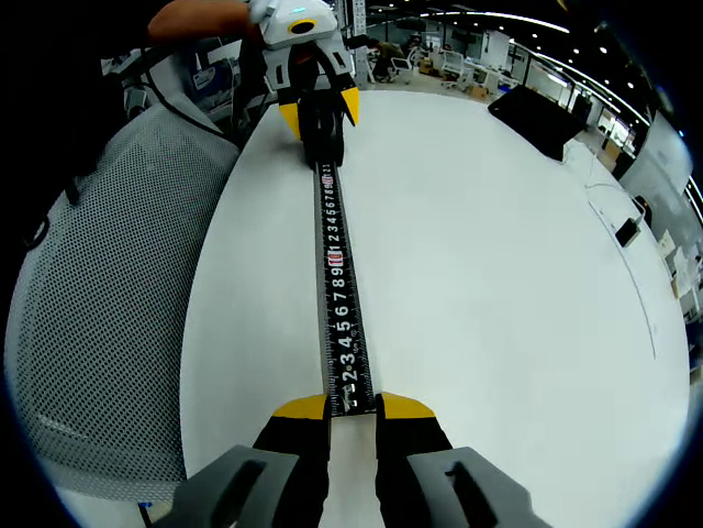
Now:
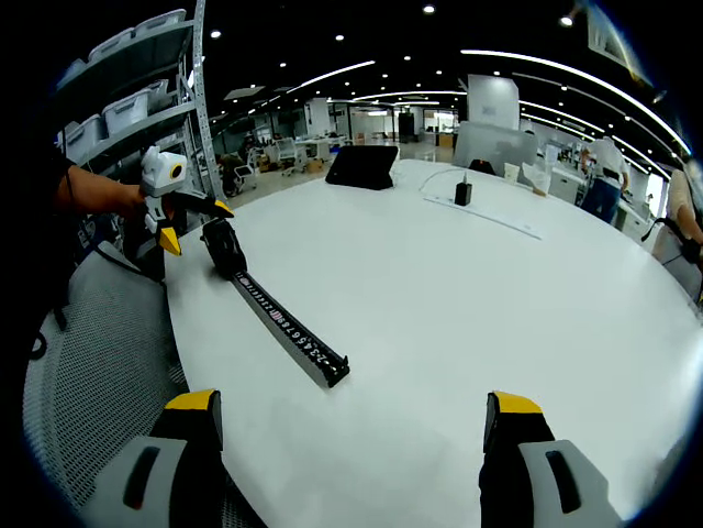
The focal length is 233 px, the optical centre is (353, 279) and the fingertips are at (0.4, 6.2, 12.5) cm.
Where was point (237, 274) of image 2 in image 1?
[324, 166]
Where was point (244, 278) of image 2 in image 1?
[329, 176]
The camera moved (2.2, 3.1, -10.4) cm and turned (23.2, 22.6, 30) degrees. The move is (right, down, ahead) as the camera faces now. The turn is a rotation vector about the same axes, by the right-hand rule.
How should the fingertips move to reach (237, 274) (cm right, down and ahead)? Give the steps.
In image 1: (324, 166)
Lens distortion: too large to triangulate
Depth ≈ 31.6 cm
Right of the camera ≈ -17.2 cm
Down from the camera ≈ -0.7 cm
From the fingertips = (right, down, depth) − fingertips = (-17.2, -0.7, 31.6) − (0.4, 6.2, 12.5) = (-17.6, -6.9, 19.1) cm
Between the fingers? no
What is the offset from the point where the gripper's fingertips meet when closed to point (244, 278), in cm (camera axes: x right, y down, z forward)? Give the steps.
In image 1: (329, 176)
Lens distortion: too large to triangulate
Depth ≈ 30.6 cm
Right of the camera ≈ -15.5 cm
Down from the camera ≈ -0.1 cm
From the fingertips = (right, down, depth) − fingertips = (-15.5, -0.1, 30.6) − (0.4, 6.2, 12.5) = (-15.9, -6.3, 18.1) cm
Between the fingers? no
